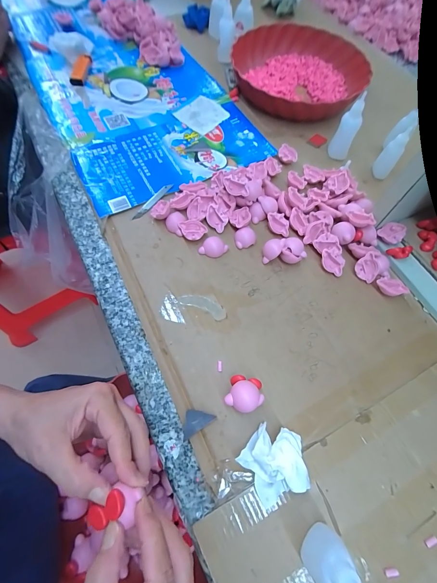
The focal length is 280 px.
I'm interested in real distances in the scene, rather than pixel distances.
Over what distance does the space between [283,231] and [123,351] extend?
9.99 inches

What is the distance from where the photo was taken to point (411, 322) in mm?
338

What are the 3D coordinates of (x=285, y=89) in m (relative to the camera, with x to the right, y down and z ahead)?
(0.124, -0.376, 0.517)

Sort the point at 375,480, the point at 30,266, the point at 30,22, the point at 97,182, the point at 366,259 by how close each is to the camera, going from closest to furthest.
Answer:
the point at 375,480
the point at 366,259
the point at 97,182
the point at 30,22
the point at 30,266

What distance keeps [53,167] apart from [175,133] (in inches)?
7.62

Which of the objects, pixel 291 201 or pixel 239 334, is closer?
pixel 239 334

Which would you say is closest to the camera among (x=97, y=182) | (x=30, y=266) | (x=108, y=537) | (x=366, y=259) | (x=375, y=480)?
(x=108, y=537)

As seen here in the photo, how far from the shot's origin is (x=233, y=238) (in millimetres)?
371

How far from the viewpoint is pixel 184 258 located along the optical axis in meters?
0.357

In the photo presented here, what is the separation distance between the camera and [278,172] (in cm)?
41.5

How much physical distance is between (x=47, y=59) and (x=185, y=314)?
57.1cm

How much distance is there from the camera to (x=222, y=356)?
30.6 cm

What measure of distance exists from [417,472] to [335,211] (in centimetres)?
30.9

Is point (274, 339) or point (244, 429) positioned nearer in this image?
point (244, 429)

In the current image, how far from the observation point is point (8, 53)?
0.514 meters

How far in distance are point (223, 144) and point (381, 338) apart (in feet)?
1.200

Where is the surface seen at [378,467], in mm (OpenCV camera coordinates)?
(154, 170, 268)

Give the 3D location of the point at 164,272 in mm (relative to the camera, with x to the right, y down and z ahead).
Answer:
(-67, -23, 345)

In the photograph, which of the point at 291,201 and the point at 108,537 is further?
the point at 291,201

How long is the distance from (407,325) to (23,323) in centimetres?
104.6

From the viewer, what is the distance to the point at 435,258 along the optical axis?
35.0cm

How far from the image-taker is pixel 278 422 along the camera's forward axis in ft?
0.918

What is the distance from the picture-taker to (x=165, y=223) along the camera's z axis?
0.371m
